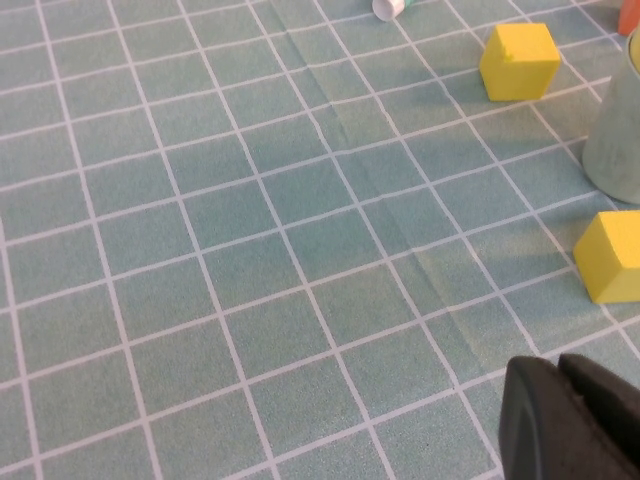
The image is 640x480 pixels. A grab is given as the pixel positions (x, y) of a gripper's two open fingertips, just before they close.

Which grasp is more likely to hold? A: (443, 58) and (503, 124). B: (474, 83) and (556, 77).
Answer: B

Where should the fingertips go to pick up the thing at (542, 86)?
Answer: [[483, 44], [542, 109]]

